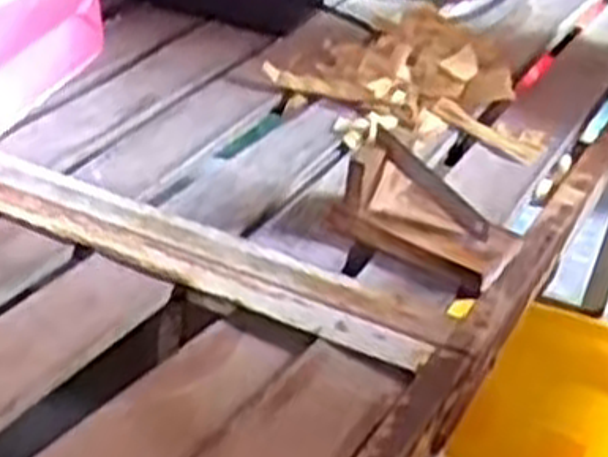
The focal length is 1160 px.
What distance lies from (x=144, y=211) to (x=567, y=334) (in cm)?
39.2

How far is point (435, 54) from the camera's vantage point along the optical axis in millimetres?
937

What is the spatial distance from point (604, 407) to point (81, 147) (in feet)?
1.542

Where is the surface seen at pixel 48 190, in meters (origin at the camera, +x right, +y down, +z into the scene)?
(-0.171, -0.025, 0.770)

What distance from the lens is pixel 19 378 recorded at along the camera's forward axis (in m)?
0.587

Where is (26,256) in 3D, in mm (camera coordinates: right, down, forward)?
(-170, 17, 701)

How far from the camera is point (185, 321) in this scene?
0.735 metres

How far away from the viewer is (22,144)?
0.824 m

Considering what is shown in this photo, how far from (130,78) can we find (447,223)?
12.54 inches

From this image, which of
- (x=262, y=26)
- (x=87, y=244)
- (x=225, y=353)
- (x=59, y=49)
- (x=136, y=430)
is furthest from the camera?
(x=262, y=26)

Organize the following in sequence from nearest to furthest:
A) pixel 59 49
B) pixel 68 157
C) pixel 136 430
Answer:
pixel 136 430 < pixel 68 157 < pixel 59 49

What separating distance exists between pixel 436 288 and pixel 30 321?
24.6cm

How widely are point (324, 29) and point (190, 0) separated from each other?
13.2 centimetres

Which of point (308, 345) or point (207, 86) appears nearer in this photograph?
point (308, 345)

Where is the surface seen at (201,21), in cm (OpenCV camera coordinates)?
(-9.2, -18.6, 104.1)

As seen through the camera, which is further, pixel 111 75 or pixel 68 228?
pixel 111 75

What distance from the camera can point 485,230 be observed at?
0.740 meters

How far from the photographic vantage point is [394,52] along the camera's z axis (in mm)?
945

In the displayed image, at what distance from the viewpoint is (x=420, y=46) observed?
3.105 feet

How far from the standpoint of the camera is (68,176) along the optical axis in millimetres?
788

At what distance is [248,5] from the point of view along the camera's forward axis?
3.313ft

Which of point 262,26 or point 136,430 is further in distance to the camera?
point 262,26

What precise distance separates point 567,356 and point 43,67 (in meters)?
0.482
